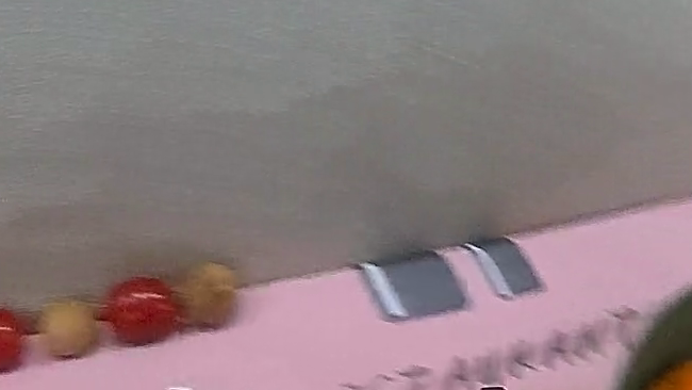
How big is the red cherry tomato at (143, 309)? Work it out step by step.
Real size ≈ 3.4 cm
Edge pixels: (107, 324), (175, 297)
Apparent size = √((175 − 107)² + (324 − 297)²) = 73 px
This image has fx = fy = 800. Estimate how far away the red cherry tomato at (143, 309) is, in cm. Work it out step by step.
Depth = focal length × real size / apparent size = 800 × 3.4 / 73 = 37.3 cm
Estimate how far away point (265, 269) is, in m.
0.381
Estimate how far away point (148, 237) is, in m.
0.358
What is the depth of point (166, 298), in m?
0.357
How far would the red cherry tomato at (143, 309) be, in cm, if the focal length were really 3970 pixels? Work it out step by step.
Depth = focal length × real size / apparent size = 3970 × 3.4 / 73 = 184.9 cm
